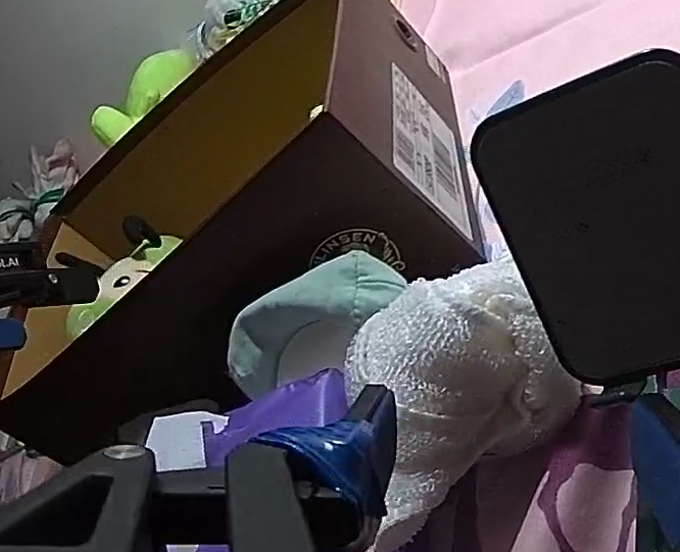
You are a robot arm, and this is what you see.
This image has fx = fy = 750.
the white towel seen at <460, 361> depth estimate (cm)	25.1
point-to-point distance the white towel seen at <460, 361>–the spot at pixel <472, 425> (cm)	2.5
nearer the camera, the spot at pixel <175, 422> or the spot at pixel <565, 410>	spot at pixel <565, 410>
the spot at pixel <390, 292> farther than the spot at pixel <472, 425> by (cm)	5.5
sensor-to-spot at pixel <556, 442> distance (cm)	26.2
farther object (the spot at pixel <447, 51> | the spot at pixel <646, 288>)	spot at pixel <447, 51>
